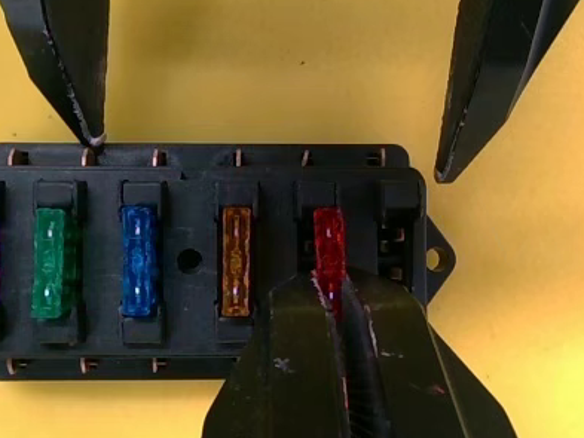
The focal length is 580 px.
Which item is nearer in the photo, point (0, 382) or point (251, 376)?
point (251, 376)

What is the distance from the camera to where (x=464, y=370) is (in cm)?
7.0

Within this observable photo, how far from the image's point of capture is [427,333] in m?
0.073

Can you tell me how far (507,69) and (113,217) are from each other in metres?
0.077

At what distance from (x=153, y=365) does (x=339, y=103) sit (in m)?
0.073

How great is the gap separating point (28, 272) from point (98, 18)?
5.2 centimetres

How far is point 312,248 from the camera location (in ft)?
0.377

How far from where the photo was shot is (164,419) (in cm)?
12.8

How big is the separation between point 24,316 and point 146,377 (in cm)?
2.7

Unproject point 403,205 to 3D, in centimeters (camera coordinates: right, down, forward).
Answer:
(2.2, -0.3, 11.6)

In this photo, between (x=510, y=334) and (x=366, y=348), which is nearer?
(x=366, y=348)

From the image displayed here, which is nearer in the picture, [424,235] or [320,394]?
[320,394]

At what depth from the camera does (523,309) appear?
0.137 metres

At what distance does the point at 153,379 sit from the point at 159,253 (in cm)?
2.8

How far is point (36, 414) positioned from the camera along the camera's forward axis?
4.98 inches

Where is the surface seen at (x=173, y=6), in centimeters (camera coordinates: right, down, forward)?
(-2.9, -5.1, 14.0)

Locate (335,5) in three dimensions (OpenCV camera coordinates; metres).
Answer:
(0.010, -0.052, 0.143)

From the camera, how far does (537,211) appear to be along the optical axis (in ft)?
0.455

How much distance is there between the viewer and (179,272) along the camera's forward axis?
11.3 centimetres

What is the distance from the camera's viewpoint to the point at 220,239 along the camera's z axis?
0.374 ft

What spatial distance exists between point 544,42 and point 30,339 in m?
0.108
